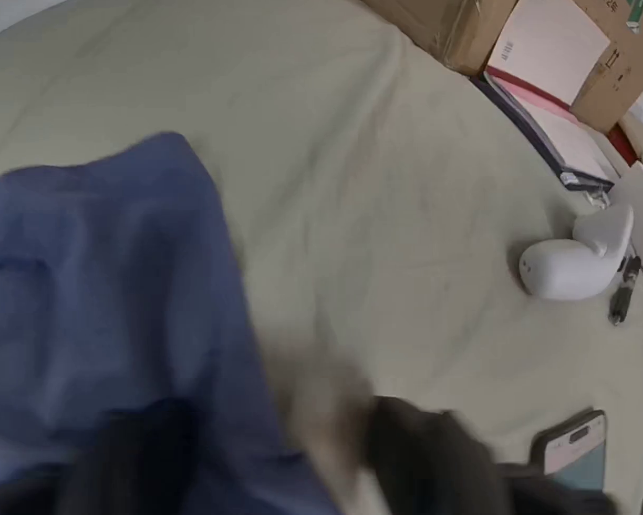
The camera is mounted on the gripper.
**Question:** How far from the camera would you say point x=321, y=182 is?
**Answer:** 142 millimeters

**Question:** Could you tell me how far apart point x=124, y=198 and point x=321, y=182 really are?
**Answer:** 92 millimeters

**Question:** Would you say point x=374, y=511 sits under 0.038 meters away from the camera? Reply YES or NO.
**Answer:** NO

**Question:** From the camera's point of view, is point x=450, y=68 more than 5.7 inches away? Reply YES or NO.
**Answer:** YES

